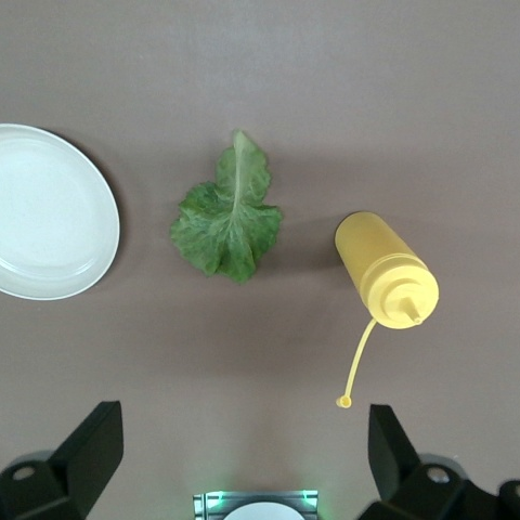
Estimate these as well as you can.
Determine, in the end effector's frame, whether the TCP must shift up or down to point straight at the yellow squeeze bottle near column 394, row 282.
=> Up.
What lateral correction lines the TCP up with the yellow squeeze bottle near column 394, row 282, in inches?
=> 4.3 inches right.
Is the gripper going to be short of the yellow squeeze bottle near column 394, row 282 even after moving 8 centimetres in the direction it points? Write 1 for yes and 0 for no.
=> 1
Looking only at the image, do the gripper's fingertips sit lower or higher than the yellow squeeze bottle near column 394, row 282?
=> Lower.
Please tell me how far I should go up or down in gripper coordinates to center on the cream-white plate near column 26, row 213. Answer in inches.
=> 3.1 inches up.
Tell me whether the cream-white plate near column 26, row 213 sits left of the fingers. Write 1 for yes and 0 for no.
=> 1
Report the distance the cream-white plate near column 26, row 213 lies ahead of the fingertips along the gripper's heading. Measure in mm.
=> About 323 millimetres.
